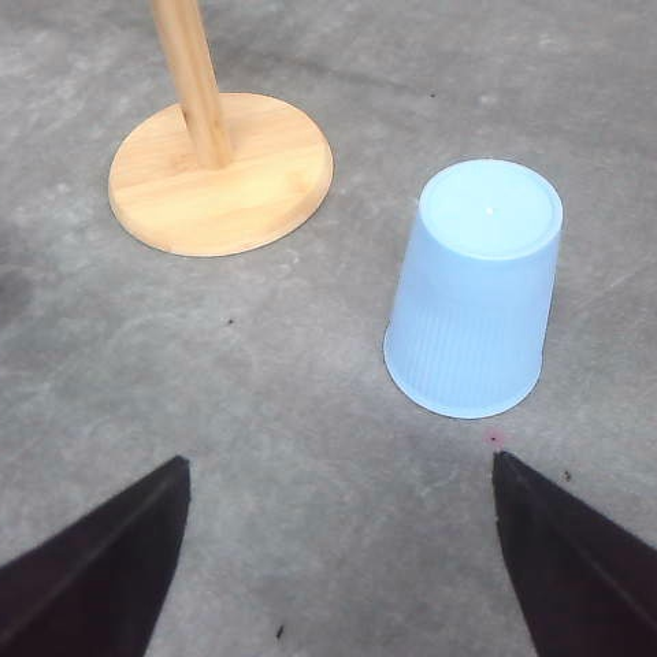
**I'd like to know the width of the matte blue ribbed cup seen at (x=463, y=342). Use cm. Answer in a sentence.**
A grasp on the matte blue ribbed cup seen at (x=463, y=342) requires a jaw opening of about 6.6 cm.

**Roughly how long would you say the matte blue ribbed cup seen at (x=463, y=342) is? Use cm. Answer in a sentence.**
Measured end to end, the matte blue ribbed cup seen at (x=463, y=342) is approximately 12.6 cm.

